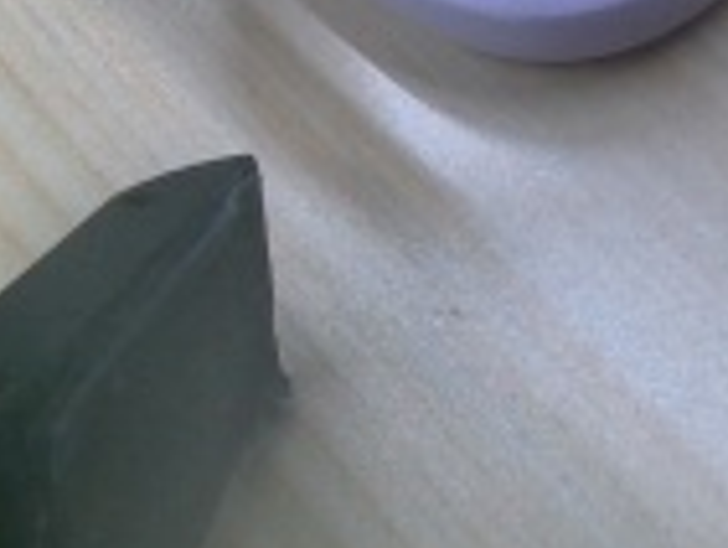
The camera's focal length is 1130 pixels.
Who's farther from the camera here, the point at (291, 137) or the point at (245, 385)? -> the point at (291, 137)
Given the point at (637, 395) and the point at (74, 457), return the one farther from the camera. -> the point at (637, 395)
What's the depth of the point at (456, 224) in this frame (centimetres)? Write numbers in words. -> eleven centimetres
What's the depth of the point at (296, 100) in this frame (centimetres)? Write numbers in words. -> twelve centimetres
